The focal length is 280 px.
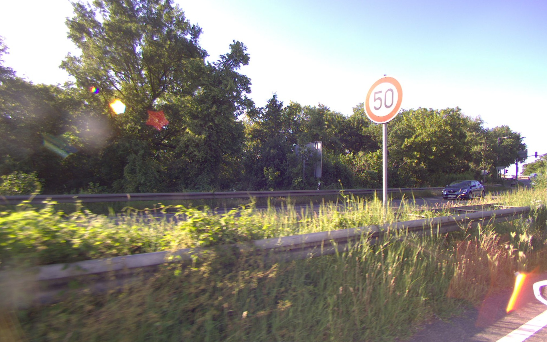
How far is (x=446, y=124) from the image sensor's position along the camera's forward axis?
2833 centimetres

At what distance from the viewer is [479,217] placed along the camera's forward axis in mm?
5780

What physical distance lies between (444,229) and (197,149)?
17.4 m

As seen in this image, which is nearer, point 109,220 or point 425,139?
point 109,220

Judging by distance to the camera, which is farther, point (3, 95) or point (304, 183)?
point (3, 95)

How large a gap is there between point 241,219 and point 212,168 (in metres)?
12.2

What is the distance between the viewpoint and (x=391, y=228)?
155 inches

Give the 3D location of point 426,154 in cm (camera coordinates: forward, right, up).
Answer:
(2922, 1576, 187)

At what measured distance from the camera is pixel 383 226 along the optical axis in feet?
13.9

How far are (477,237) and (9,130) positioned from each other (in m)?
28.2

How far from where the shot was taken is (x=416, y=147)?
32.3 meters

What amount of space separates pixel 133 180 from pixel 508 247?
19627 millimetres

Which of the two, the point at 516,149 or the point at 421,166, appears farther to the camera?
the point at 516,149

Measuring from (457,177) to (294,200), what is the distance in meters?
28.8

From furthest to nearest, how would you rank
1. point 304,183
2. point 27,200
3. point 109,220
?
point 304,183 > point 109,220 > point 27,200

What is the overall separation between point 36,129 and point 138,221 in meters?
19.0

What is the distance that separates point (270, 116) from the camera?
45.1 meters

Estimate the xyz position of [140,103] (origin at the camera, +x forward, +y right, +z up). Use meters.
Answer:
(23.59, -11.34, 5.62)

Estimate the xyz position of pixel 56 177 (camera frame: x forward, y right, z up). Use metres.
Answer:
(23.42, -18.30, -0.32)

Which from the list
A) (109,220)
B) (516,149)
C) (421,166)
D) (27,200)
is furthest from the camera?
(516,149)

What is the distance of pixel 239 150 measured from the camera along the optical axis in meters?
21.5

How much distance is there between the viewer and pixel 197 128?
67.7 feet

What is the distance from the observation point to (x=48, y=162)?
872 inches
